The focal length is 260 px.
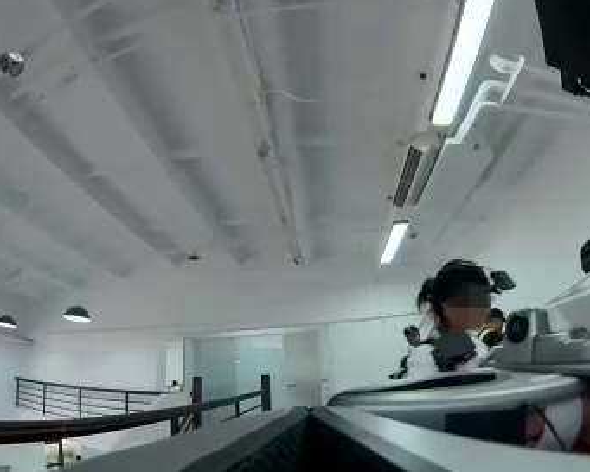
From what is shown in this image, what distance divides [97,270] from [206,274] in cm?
268.5

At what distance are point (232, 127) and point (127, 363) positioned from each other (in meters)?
5.06

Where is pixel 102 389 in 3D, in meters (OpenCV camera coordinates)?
(-4.104, 3.098, 4.196)

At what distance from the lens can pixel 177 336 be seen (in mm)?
6082

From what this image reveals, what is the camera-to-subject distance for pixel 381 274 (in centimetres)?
475.7

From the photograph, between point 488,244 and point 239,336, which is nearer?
point 488,244

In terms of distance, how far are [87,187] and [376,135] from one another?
12.015 ft

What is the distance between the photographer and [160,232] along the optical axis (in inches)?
172.83

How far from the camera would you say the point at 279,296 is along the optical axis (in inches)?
189.51

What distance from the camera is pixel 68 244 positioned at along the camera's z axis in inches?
152.13

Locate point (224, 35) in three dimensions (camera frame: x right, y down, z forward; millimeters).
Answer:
(-505, -1452, 1654)

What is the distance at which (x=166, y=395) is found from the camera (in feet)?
11.62

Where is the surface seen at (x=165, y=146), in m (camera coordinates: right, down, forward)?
(-1.437, -1.031, 2.739)

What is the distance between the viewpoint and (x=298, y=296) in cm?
477.4

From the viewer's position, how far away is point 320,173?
311.6 cm

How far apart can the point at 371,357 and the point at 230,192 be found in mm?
3560

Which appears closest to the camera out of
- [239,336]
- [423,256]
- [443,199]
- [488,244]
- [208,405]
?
[208,405]

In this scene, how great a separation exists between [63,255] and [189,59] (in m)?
4.71

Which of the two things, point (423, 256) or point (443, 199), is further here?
point (423, 256)

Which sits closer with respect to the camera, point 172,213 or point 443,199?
point 443,199

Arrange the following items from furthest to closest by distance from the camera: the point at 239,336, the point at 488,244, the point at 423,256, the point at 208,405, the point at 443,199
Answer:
the point at 239,336 > the point at 423,256 > the point at 488,244 > the point at 443,199 > the point at 208,405

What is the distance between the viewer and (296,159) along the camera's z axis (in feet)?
9.49

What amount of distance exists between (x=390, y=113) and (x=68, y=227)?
509.6 cm
